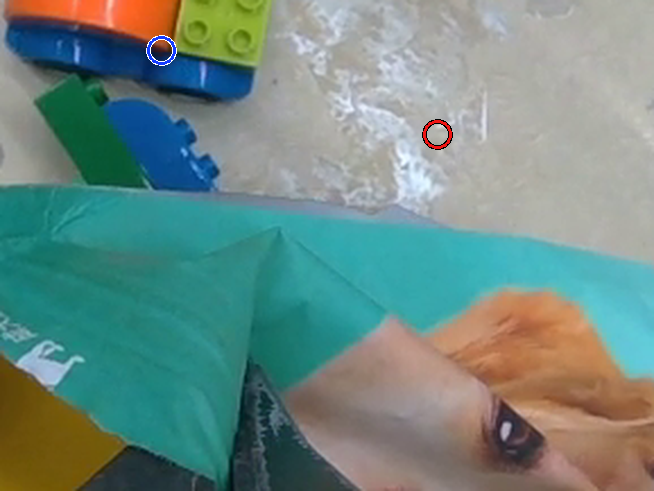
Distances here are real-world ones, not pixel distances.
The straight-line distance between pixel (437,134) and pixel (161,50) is 12 cm.
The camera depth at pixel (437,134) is 40 cm.
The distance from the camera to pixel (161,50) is 36 cm.
